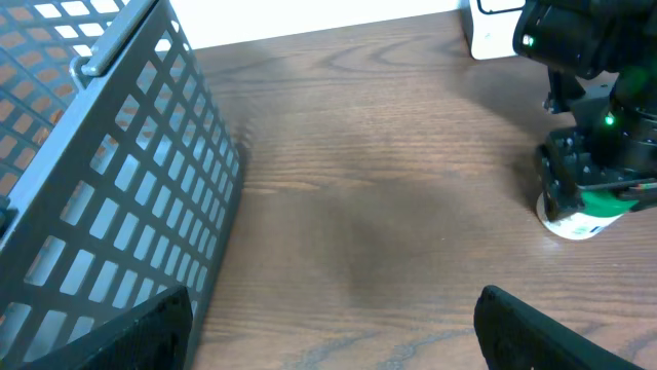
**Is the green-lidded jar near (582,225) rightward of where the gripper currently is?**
yep

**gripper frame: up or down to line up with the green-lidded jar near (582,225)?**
Go down.

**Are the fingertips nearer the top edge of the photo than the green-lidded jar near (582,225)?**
Nope.

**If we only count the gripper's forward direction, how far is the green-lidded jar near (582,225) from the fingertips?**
It's 0.207m.

